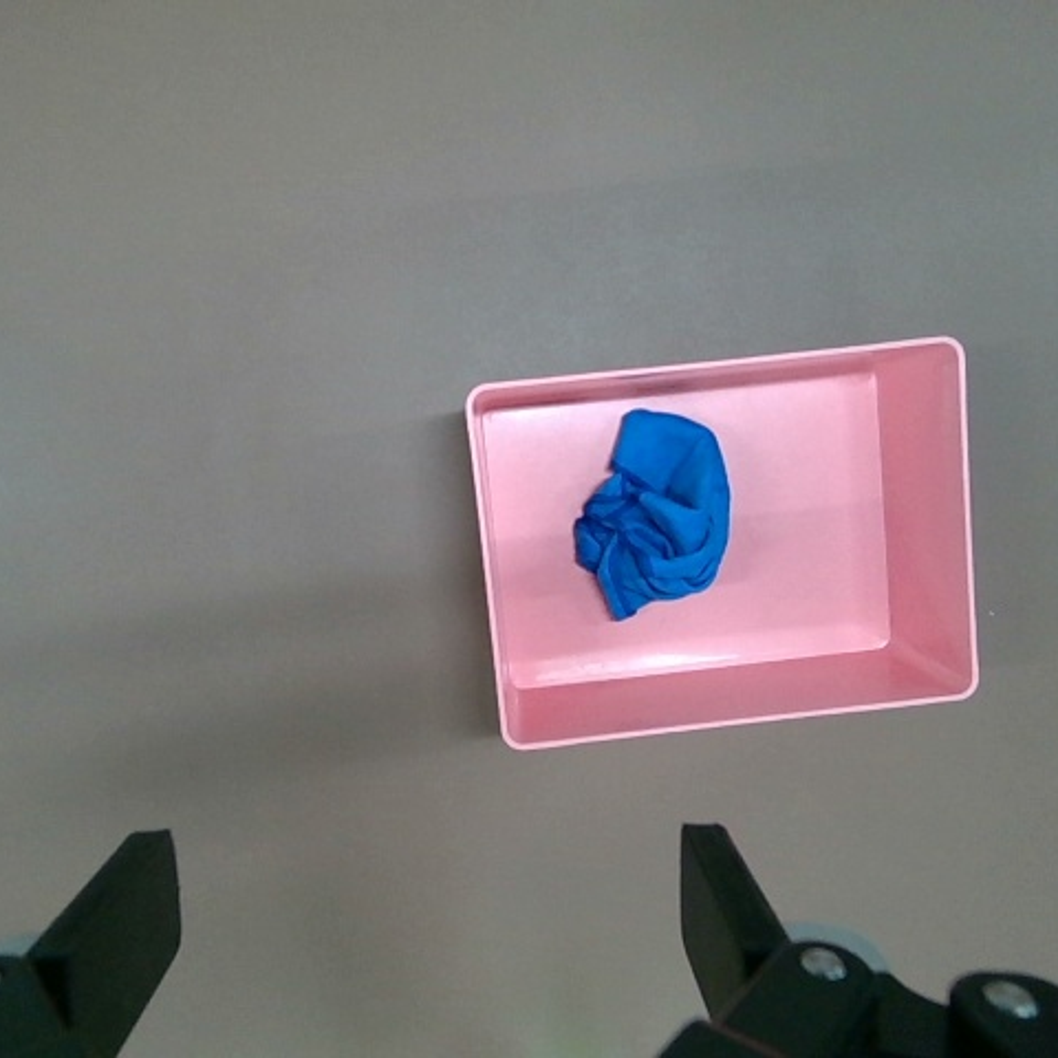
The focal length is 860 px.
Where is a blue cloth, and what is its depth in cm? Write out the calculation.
Location: (653, 527)
Edges: (652, 413), (652, 598)
Size in pixels = 598 - 413 = 185 px
Physical size ≈ 13.4 cm
Depth = focal length · physical size / size in pixels = 860 · 13.4 / 185 = 62.3 cm
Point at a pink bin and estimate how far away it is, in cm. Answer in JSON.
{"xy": [840, 600], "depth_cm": 65.1}
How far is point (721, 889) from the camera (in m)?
0.125
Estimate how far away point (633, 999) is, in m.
0.691
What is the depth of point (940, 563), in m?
0.582
